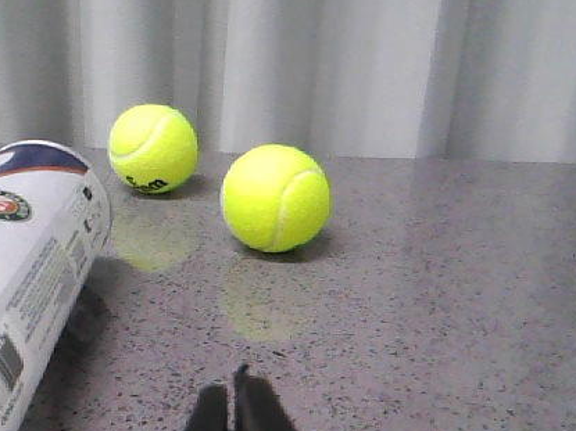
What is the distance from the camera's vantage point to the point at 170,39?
0.645 m

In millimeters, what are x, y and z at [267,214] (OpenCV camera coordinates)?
(-12, -1, 406)

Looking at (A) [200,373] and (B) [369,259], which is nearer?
(A) [200,373]

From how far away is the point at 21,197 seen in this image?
285mm

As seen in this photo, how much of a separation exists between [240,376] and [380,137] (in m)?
0.424

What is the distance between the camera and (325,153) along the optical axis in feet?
2.274

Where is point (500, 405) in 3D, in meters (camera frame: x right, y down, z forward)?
(0.091, 0.082, 0.302)

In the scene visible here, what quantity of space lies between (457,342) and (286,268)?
112 mm

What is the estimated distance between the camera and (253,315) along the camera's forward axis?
1.172 ft

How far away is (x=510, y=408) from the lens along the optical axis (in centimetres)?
30.0

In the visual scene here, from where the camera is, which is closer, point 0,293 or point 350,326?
point 0,293

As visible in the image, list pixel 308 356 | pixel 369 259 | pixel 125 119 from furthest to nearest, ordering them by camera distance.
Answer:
1. pixel 125 119
2. pixel 369 259
3. pixel 308 356

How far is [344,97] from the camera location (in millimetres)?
675

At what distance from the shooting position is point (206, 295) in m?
0.373

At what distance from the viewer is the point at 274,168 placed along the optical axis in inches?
16.18

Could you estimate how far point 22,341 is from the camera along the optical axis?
223 millimetres

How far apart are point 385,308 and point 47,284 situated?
0.625ft

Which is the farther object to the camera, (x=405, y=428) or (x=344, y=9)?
(x=344, y=9)

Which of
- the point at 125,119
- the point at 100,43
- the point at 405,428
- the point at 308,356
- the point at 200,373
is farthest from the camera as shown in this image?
the point at 100,43

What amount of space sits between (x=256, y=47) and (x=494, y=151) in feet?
0.859

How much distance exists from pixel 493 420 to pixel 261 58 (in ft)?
1.395

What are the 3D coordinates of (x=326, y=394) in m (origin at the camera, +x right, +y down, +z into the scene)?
(0.017, 0.077, 0.295)

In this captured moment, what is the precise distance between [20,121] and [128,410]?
450 mm
